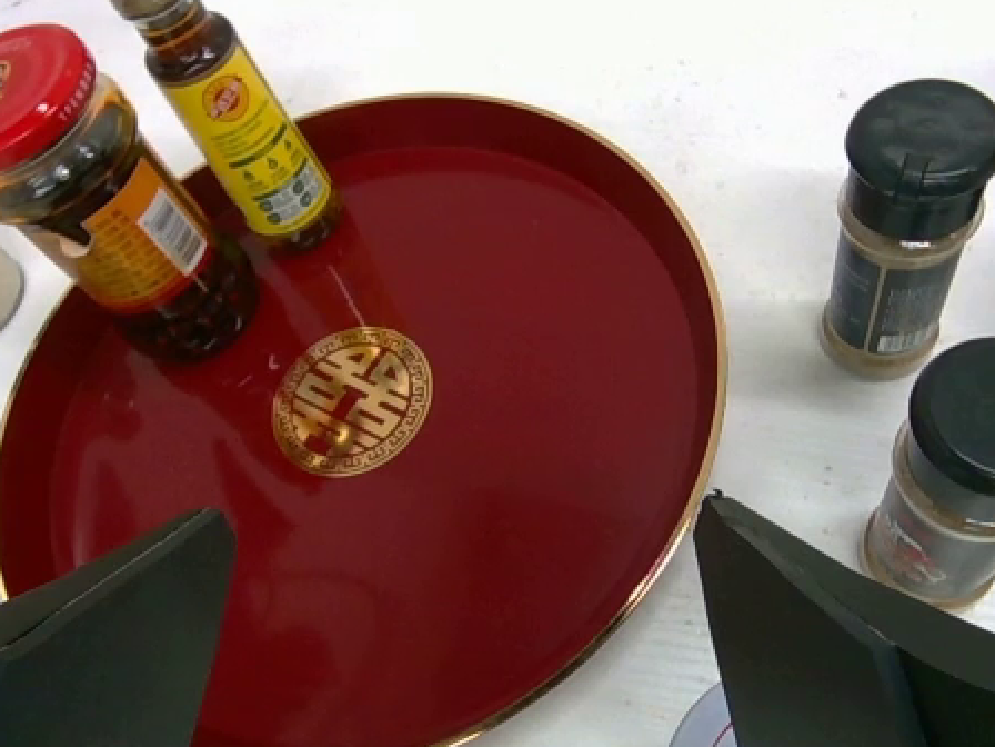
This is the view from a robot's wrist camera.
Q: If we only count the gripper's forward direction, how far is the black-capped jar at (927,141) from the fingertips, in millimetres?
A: The approach depth from the fingertips to the black-capped jar at (927,141) is about 125 mm.
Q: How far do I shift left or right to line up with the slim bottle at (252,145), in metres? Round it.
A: The left/right displacement of the slim bottle at (252,145) relative to the tool tip is 0.09 m to the left.
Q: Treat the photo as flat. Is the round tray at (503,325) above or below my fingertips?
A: In the photo, the round tray at (503,325) is above the fingertips.
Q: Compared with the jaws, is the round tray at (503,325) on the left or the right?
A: In this image, the round tray at (503,325) sits on the gripper's right.
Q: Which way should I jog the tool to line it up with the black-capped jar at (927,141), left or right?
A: With respect to the fingers, the black-capped jar at (927,141) is located on the right.
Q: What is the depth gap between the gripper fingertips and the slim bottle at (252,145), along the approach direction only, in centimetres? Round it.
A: Moving straight along its axis, the tool tip reaches the level of the slim bottle at (252,145) after 23 cm.
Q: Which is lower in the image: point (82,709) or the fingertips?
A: In the image, point (82,709) appears lower than the fingertips.
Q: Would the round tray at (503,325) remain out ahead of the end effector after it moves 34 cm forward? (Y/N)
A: N
